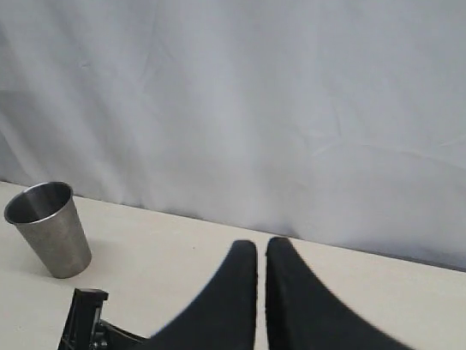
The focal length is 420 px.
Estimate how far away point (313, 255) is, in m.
0.610
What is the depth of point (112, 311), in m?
0.567
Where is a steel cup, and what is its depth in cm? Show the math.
Pixel: (49, 229)
Edge pixels: (26, 190), (88, 263)
Size in the image = √((88 − 26)² + (263 − 190)²) = 96 px
Real size ≈ 13.8 cm
Distance = focal length × real size / size in the image = 420 × 13.8 / 96 = 60.4 cm
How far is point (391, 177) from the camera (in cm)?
53.2
